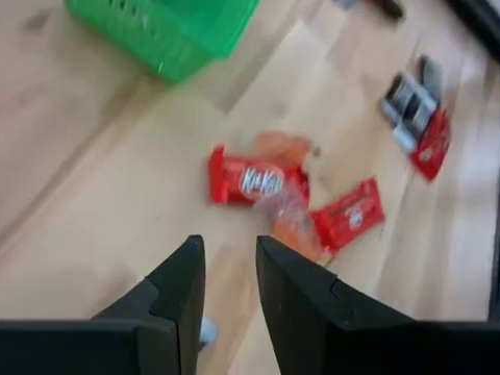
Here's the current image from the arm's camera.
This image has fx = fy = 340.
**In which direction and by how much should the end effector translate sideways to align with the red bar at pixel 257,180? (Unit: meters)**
0.027 right

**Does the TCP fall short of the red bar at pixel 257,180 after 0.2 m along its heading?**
nope

